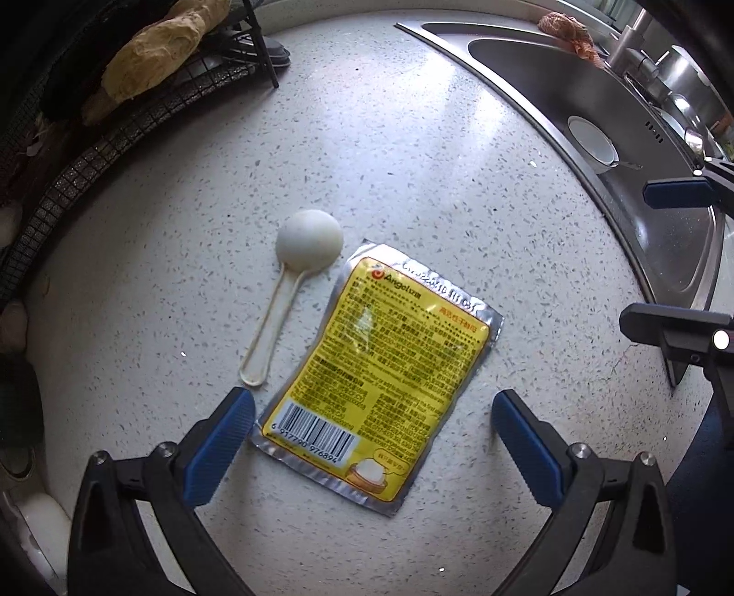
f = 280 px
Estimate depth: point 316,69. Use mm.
I'd say 151 millimeters.
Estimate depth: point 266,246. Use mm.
I'd say 119 millimeters.
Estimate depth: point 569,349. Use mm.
I'd say 109 millimeters.
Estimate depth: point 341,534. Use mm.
I'd say 92 millimeters.
